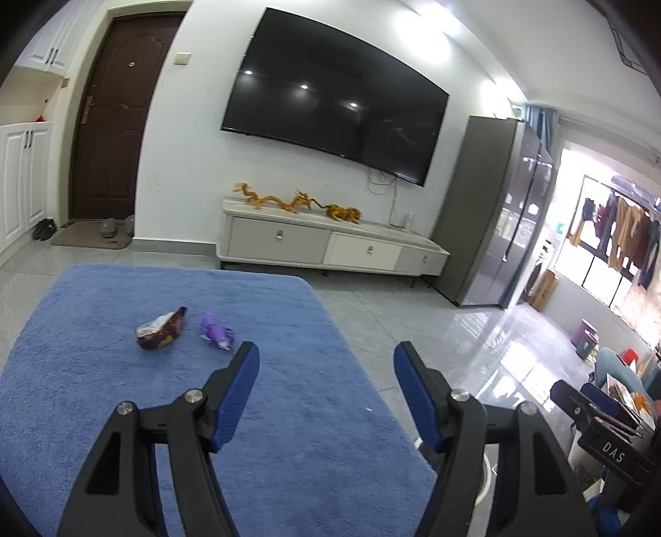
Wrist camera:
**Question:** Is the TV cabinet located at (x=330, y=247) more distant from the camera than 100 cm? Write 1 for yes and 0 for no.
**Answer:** 1

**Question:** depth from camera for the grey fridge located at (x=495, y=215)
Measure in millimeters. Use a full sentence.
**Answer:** The camera sees the grey fridge located at (x=495, y=215) at a depth of 1661 mm.

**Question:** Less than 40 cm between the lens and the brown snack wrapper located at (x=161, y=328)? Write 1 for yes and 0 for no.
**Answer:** 1

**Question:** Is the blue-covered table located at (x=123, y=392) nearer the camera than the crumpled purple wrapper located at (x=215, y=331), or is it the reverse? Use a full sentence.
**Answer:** From the camera's viewpoint, the closer of the blue-covered table located at (x=123, y=392) and the crumpled purple wrapper located at (x=215, y=331) is the blue-covered table.

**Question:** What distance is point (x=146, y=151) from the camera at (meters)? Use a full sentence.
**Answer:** The range from the camera to point (x=146, y=151) is 1.078 m.

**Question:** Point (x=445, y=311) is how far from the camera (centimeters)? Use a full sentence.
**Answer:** Relative to the camera, point (x=445, y=311) sits at a depth of 187.9 cm.

